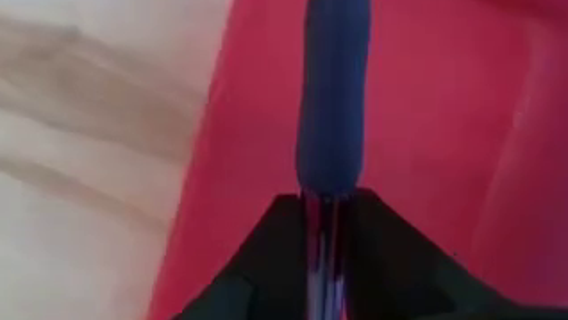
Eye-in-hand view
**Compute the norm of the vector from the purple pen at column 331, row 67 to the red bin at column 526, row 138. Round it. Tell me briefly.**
It comes to 0.16 m.

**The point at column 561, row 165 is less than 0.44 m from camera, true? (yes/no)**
yes

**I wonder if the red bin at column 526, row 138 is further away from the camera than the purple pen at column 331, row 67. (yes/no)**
yes

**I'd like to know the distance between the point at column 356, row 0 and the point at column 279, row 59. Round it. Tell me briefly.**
That's roughly 0.11 m.

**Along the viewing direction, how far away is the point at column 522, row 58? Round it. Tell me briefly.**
0.22 m or so.

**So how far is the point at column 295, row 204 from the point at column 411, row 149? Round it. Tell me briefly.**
approx 0.13 m

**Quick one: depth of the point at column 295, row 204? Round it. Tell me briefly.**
It's about 0.10 m away.

